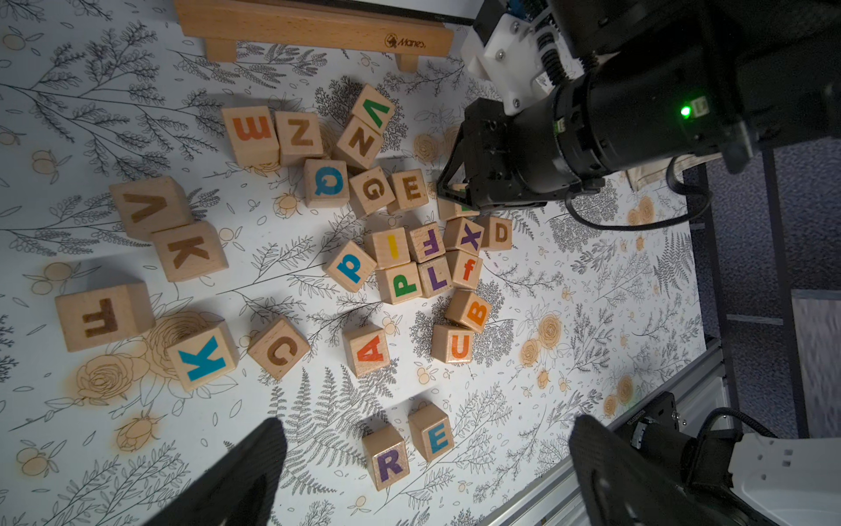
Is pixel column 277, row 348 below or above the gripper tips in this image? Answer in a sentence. Pixel column 277, row 348 appears above the gripper tips in the image.
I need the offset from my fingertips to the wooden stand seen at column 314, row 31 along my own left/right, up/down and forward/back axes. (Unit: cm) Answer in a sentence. Relative to the gripper's fingertips, the wooden stand is positioned 7.6 cm left, 12.8 cm up and 18.6 cm forward.
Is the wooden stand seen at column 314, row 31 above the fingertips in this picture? Yes.
